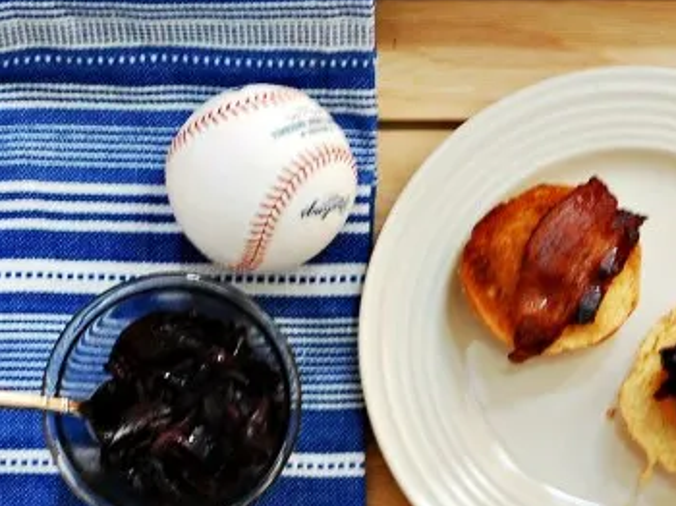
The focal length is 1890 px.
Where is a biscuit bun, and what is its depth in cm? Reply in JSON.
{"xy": [669, 427], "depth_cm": 77.7}
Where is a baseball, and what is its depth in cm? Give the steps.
Location: (261, 178)
Endpoints: (167, 172), (356, 184)
Size in pixels = sqrt((356 - 167)^2 + (184 - 172)^2) = 189 px
Real size ≈ 7.4 cm
Distance = focal length * real size / size in pixels = 1890 * 7.4 / 189 = 74.0 cm
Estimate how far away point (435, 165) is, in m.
0.782
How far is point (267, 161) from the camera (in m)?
0.727
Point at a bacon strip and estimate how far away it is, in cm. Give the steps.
Location: (570, 265)
Endpoints: (514, 362), (611, 194)
Size in pixels = sqrt((611 - 514)^2 + (362 - 194)^2) = 194 px
Real size ≈ 7.8 cm
Distance = focal length * real size / size in pixels = 1890 * 7.8 / 194 = 76.0 cm
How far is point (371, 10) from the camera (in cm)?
78.1
